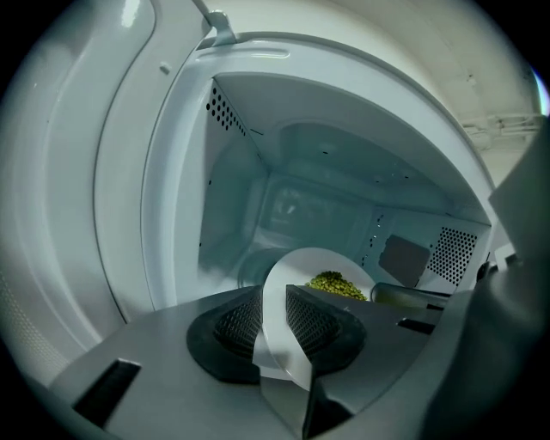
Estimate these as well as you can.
Estimate the distance from the camera to the spot at column 365, row 180. Use cm. 20.1 cm
In terms of depth, which comes first from the camera: the spot at column 216, row 232 or the spot at column 271, row 308? the spot at column 271, row 308
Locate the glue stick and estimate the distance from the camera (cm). This image doesn't seem to have a glue stick in it.
delta depth the spot at column 357, row 259 vs the white plate at column 293, row 257 (cm)? 17.0 cm
